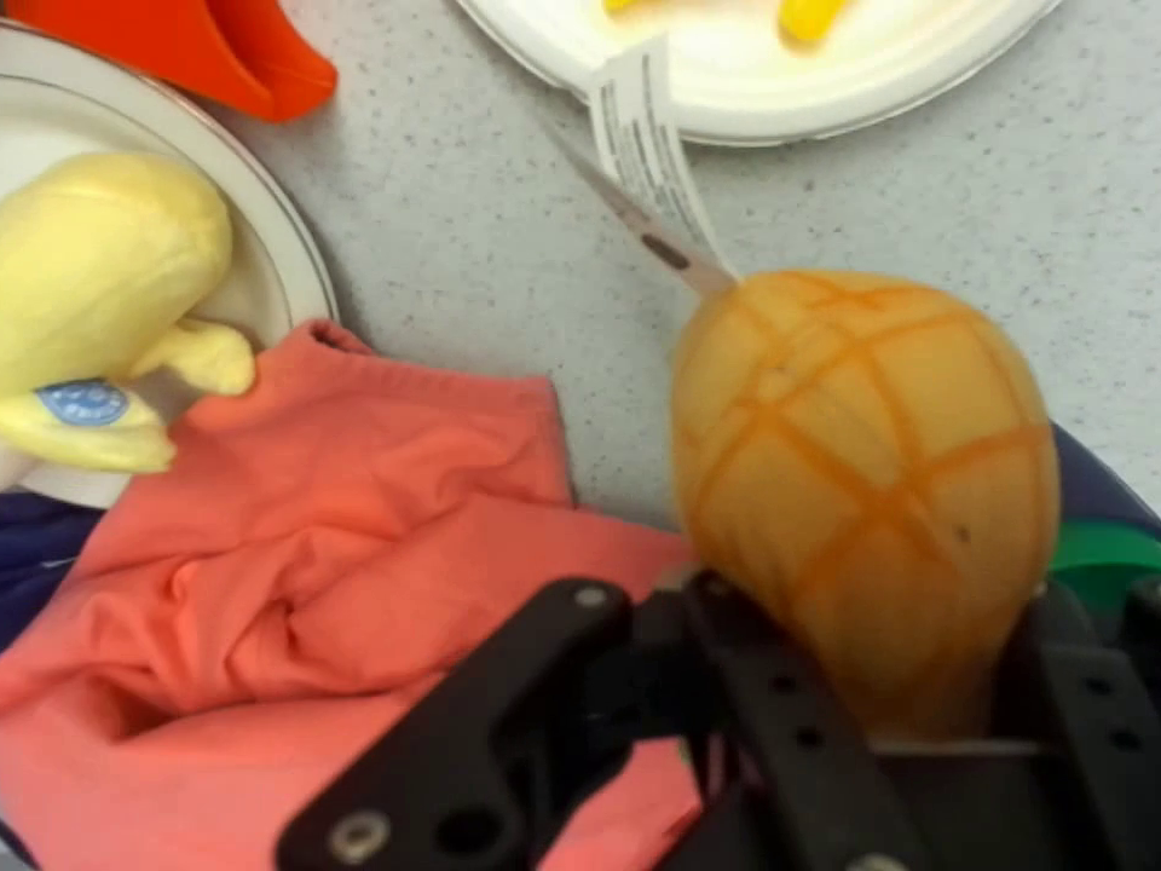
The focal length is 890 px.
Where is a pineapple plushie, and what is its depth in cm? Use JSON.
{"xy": [866, 484], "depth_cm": 11.8}
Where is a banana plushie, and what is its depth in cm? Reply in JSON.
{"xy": [51, 290], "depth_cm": 20.8}
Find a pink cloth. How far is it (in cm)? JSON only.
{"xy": [292, 617], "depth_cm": 28.8}
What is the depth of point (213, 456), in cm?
27.3
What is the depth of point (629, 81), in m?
0.173
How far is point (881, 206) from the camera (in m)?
0.251
